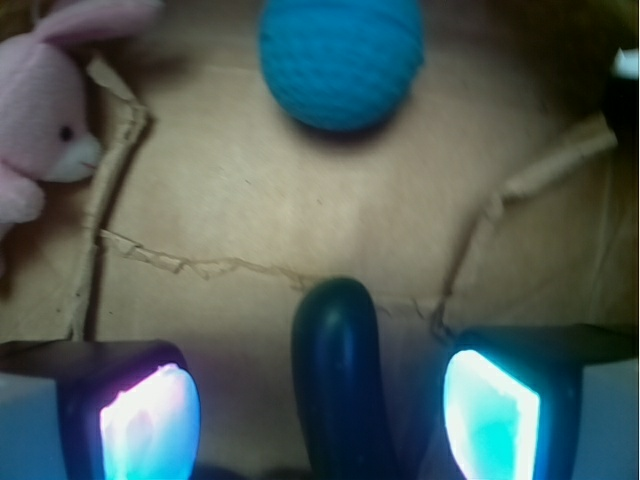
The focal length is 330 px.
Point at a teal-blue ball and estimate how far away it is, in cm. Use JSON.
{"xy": [341, 60], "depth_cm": 6.5}
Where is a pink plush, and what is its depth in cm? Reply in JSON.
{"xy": [47, 144], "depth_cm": 7.8}
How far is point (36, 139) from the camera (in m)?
0.075
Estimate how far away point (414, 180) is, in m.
0.099
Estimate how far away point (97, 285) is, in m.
0.099
